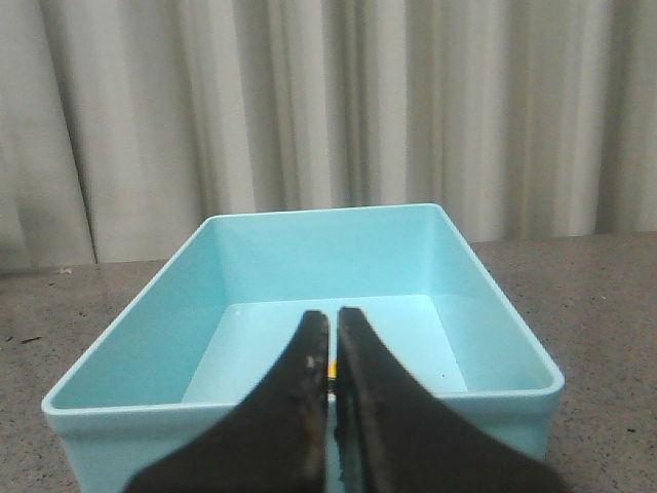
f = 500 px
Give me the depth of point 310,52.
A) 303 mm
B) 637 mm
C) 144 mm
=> B) 637 mm
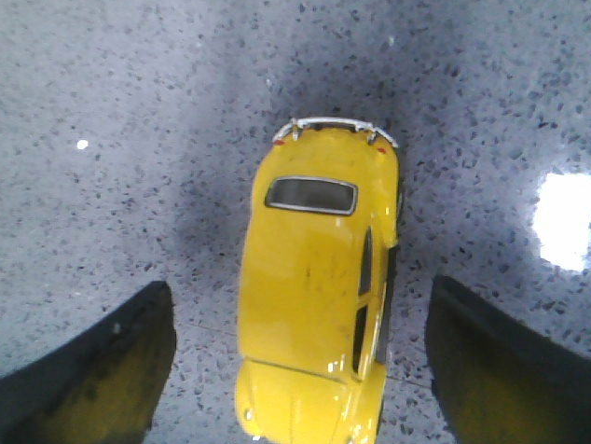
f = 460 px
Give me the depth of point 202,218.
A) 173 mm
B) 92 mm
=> A) 173 mm
